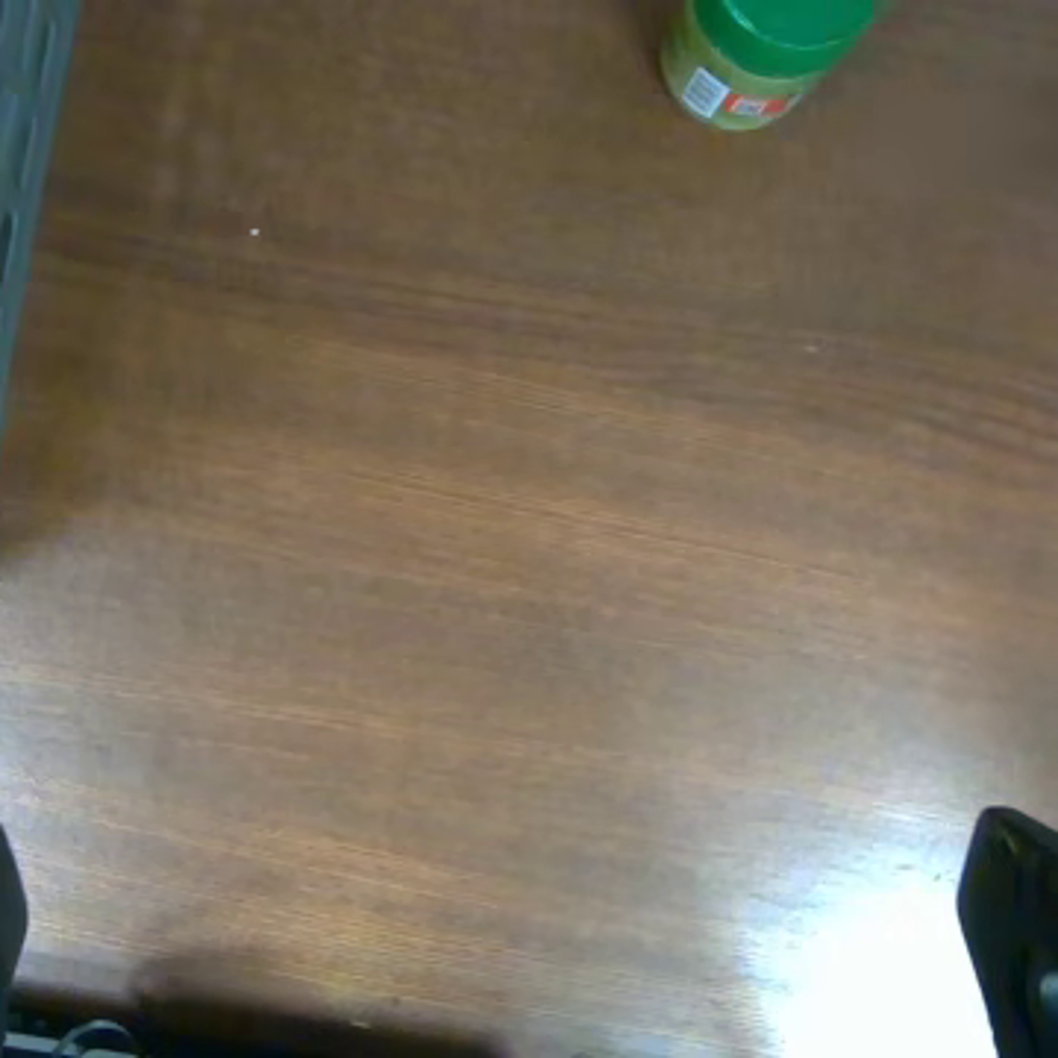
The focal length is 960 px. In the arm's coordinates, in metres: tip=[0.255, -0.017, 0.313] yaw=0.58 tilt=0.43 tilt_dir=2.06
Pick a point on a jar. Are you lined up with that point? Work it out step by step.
Jar: pixel (759, 57)
Going straight down, the gripper lands at: (466, 588)
Gap right in the image: about 0.103 m
Gap up in the image: about 0.201 m
Image right, in the arm's axes = (cos(yaw), sin(yaw)) = (cos(0.58), sin(0.58)) = (0.836, 0.548)
Image up, in the arm's axes = (-sin(yaw), cos(yaw)) = (-0.548, 0.836)
Move = gap right * image right + gap up * image up = 0.103 * (0.836, 0.548) + 0.201 * (-0.548, 0.836) = (-0.024, 0.224) m
New position = tip + move = (0.255, -0.017) + (-0.024, 0.224) = (0.231, 0.207) m
Distance to move = sqrt((-0.024)^2 + 0.224^2) = 0.225 m
Lined up (within 0.02 m)? 0.225 >= 0.02, so no
